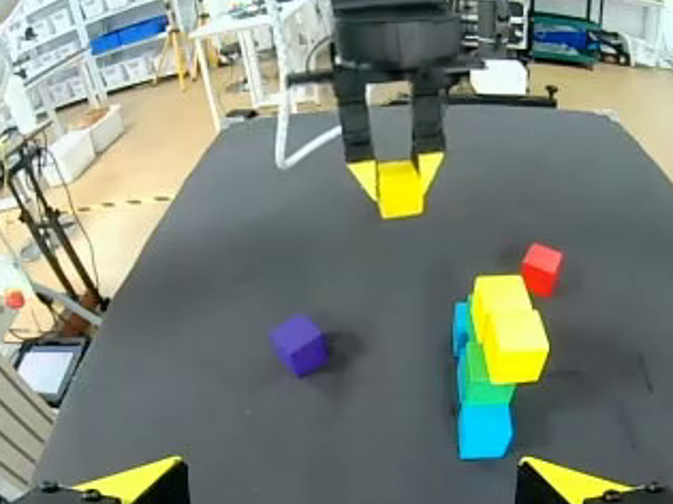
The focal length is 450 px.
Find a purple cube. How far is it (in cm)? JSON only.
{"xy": [300, 342], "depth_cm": 32.9}
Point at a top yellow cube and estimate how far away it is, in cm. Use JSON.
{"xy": [494, 291], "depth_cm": 26.6}
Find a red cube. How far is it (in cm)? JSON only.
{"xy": [541, 263], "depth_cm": 37.2}
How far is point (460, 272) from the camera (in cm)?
41.2
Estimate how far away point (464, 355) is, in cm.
31.0
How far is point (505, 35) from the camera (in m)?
2.143
